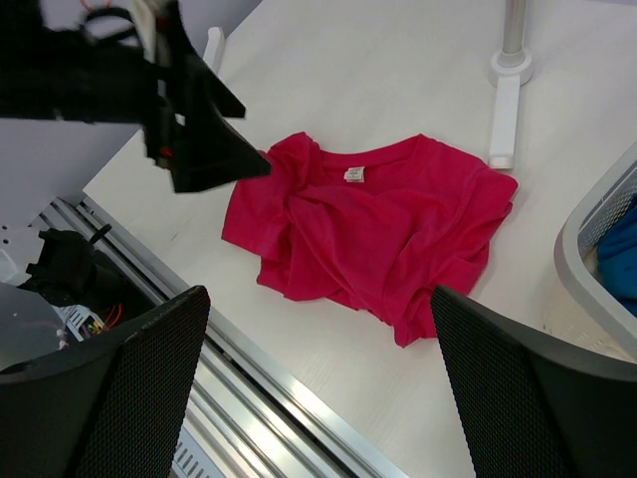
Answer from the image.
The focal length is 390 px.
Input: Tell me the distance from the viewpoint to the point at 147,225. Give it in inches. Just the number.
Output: 26.0
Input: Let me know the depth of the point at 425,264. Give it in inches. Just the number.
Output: 17.0
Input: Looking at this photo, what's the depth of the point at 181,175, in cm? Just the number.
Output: 28.8
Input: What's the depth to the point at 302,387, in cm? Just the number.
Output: 45.9
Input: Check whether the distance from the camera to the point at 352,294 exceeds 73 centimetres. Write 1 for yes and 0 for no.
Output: 0
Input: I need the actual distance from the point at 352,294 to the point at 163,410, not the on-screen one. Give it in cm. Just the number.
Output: 35.3
